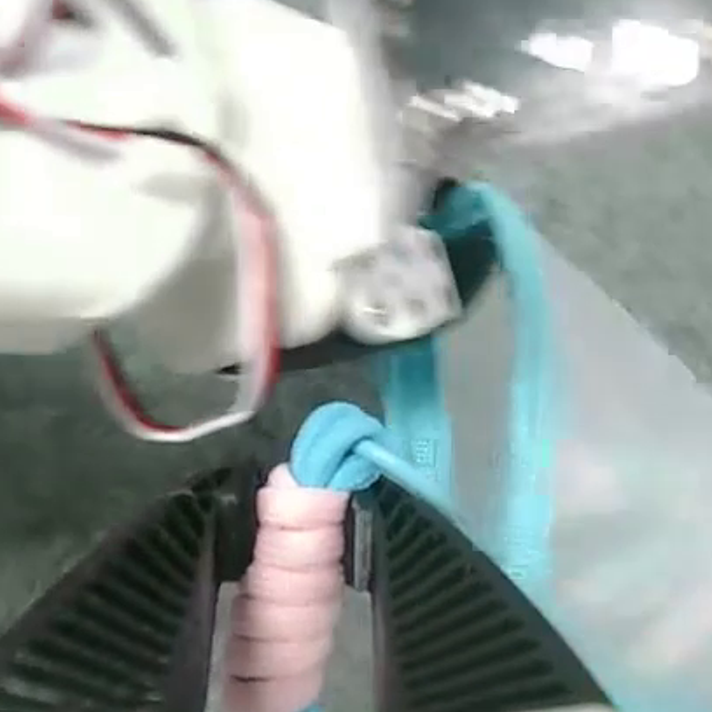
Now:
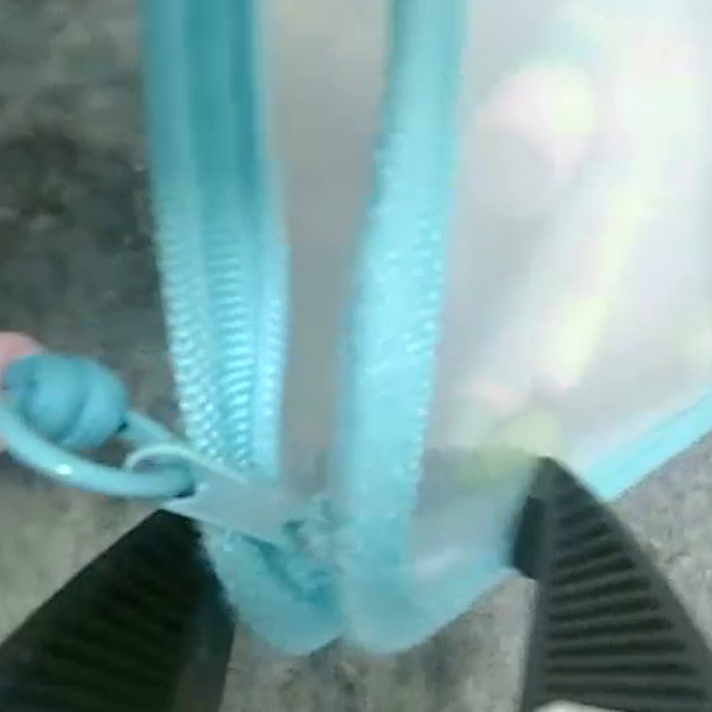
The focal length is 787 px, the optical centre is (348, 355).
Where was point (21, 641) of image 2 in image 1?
on the gripper
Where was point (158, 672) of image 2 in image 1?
on the gripper
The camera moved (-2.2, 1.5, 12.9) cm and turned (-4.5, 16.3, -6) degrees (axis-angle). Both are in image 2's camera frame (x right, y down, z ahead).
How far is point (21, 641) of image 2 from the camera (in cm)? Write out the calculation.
Same point in image 1: it moves with the camera, so can't triangulate
Depth ≈ 8.6 cm
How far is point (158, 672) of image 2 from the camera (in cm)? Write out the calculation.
Same point in image 1: it moves with the camera, so can't triangulate
Depth ≈ 9.2 cm
